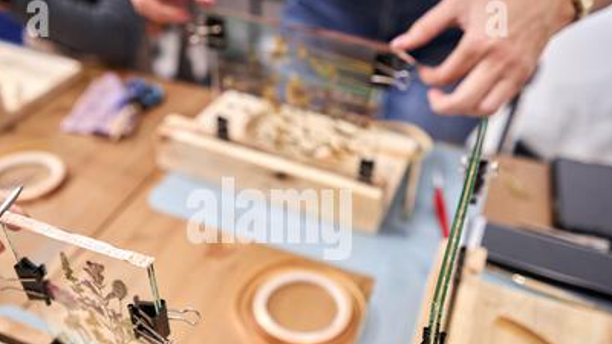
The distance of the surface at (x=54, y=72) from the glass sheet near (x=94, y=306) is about 21.8 in.
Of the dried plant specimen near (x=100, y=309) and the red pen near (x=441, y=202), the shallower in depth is the dried plant specimen.
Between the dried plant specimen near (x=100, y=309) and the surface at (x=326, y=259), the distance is 11.6 in.
